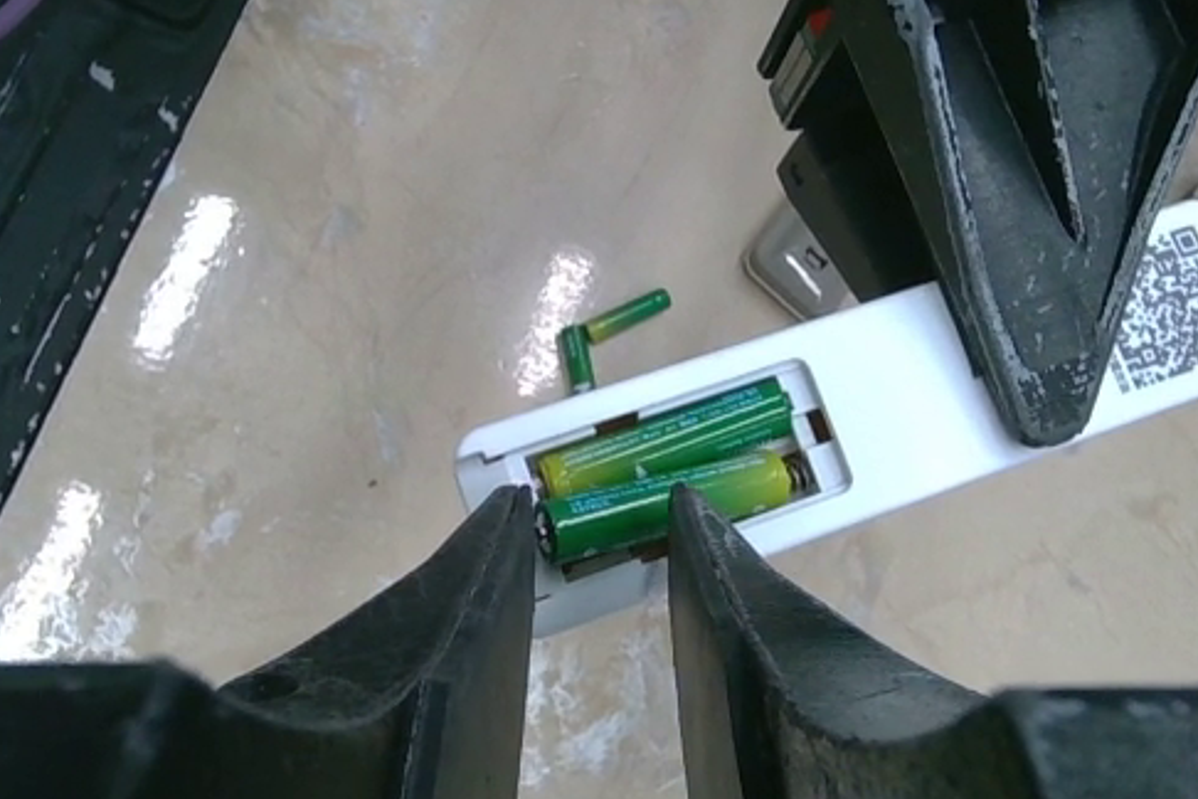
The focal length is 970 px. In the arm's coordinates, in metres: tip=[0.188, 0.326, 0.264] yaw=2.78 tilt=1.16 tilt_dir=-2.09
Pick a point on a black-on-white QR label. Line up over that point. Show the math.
Black-on-white QR label: at (1184, 326)
Where the gripper would land: (589, 510)
Offset right in the image ~ 0.103 m
Offset up in the image ~ 0.034 m
Image right, in the arm's axes = (cos(yaw), sin(yaw)) = (cos(2.78), sin(2.78)) = (-0.935, 0.354)
Image up, in the arm's axes = (-sin(yaw), cos(yaw)) = (-0.354, -0.935)
Move = offset right * image right + offset up * image up = 0.103 * (-0.935, 0.354) + 0.034 * (-0.354, -0.935) = (-0.108, 0.005) m
Target = tip + move = (0.188, 0.326) + (-0.108, 0.005) = (0.080, 0.331) m
Distance to move = sqrt((-0.108)**2 + 0.005**2) = 0.108 m
Lined up to begin with (within 0.02 m)? 0.108 >= 0.02, so no
